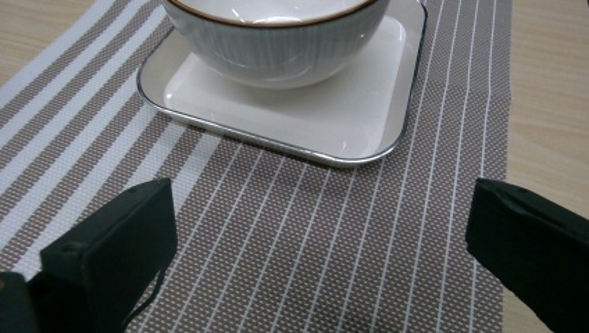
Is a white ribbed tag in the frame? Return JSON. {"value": false}
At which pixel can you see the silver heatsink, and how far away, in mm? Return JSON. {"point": null, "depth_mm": null}
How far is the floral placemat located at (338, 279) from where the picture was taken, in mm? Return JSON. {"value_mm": null}
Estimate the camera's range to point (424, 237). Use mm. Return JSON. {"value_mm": 142}
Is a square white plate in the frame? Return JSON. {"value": true}
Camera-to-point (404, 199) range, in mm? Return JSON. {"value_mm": 152}
